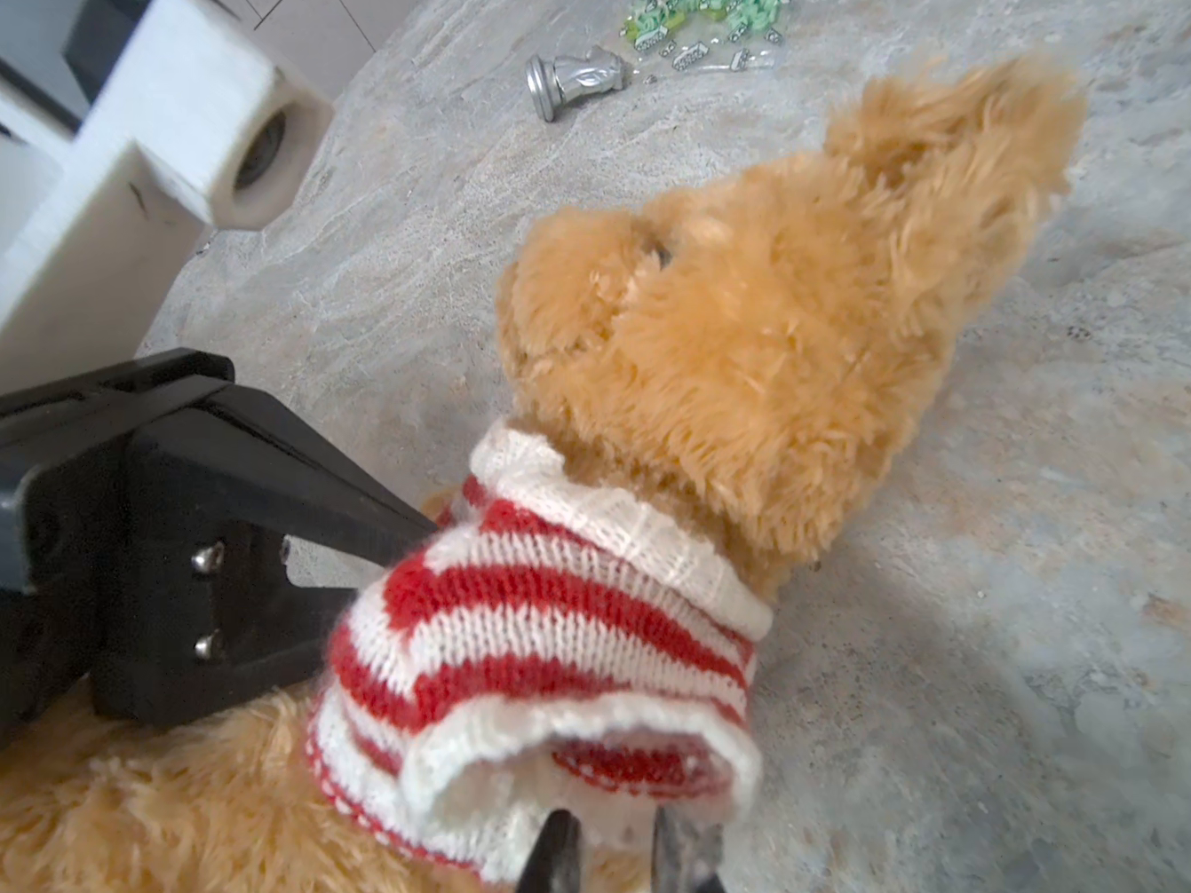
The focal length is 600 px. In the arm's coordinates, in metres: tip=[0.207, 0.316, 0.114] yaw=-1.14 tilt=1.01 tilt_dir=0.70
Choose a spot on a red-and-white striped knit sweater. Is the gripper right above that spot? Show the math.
Red-and-white striped knit sweater: pixel (543, 661)
Going straight down, the gripper lands at: (733, 839)
Offset right in the image ≈ -0.006 m
Offset up in the image ≈ 0.025 m
Image right, in the arm's axes = (cos(yaw), sin(yaw)) = (cos(-1.14), sin(-1.14)) = (0.418, -0.909)
Image up, in the arm's axes = (-sin(yaw), cos(yaw)) = (0.909, 0.418)
Move = offset right × image right + offset up × image up = -0.006 × (0.418, -0.909) + 0.025 × (0.909, 0.418) = (0.020, 0.016) m
Goal = tip + move = (0.207, 0.316) + (0.020, 0.016) = (0.227, 0.332) m
Distance to move = √(0.020² + 0.016²) = 0.026 m
Lined up (within 0.02 m)? 0.026 ≥ 0.02, so no
